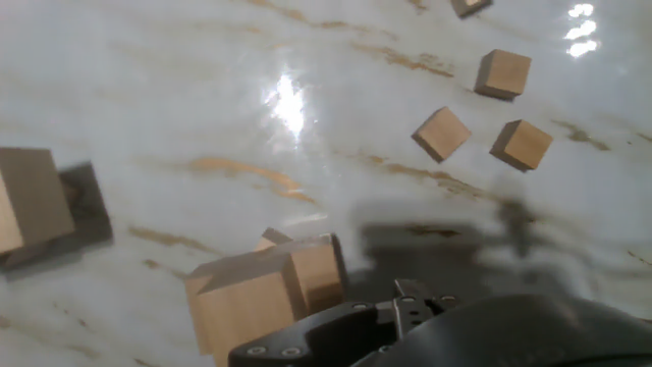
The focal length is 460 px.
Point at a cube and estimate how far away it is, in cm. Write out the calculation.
Location: (524, 142)
Opposite edges: (511, 164), (533, 125)
Size in the image = √((533 - 511)² + (164 - 125)²) = 45 px
True size ≈ 3.4 cm
Depth = focal length × true size / size in the image = 460 × 3.4 / 45 = 34.8 cm
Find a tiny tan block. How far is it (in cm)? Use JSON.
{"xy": [272, 239], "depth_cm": 36.3}
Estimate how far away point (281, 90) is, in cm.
38.6
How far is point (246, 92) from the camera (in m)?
0.386
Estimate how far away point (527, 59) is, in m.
0.352
